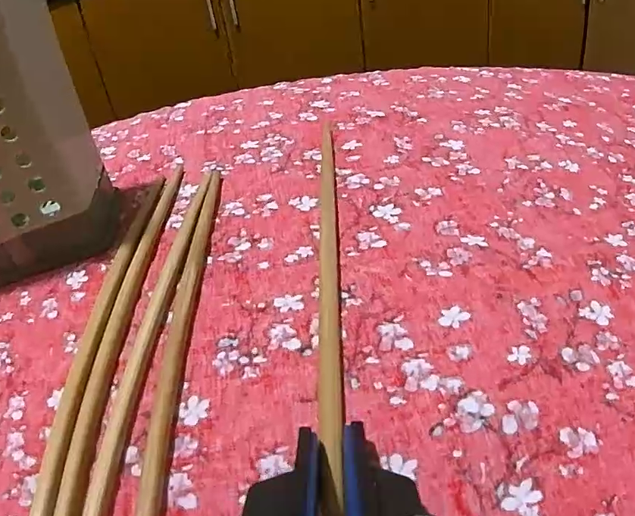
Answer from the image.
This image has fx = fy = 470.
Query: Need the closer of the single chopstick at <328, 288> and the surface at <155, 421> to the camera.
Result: surface at <155, 421>
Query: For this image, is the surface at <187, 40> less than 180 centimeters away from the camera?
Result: Yes.
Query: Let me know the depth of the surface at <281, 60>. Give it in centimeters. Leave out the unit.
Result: 126.6
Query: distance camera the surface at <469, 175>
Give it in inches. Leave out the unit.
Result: 8.7
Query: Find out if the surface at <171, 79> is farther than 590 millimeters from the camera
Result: Yes.
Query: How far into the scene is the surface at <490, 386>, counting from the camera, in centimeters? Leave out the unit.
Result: 13.1
